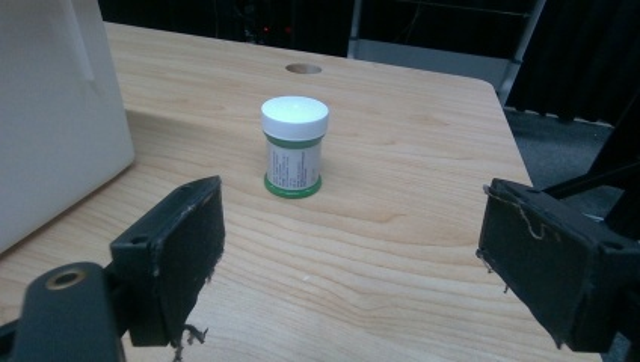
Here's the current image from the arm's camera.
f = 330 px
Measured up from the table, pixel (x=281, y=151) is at 0.033 m.
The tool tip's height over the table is 0.065 m.
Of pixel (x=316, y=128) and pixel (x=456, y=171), pixel (x=316, y=128) is higher.
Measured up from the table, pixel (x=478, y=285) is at 0.000 m.
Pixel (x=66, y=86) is 0.066 m above the table.
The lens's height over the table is 0.134 m.
